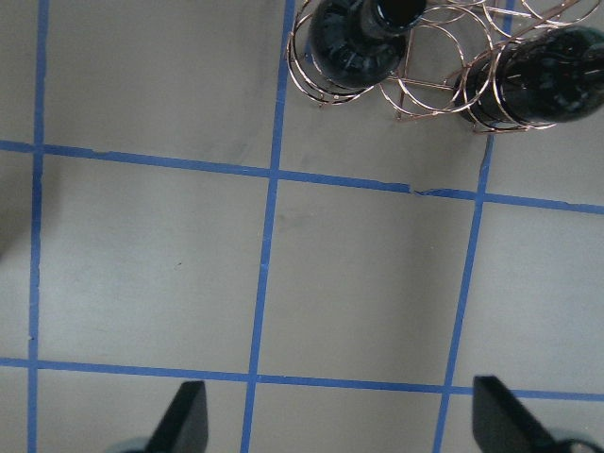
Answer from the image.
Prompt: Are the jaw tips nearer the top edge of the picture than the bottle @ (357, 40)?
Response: No.

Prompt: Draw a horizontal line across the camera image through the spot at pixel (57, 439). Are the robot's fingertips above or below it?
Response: Above.

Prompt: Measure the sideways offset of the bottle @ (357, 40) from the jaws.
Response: 2.1 centimeters to the right.

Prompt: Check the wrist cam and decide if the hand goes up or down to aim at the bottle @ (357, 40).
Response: Up.

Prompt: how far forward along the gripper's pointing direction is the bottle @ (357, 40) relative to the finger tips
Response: 12.9 centimeters.

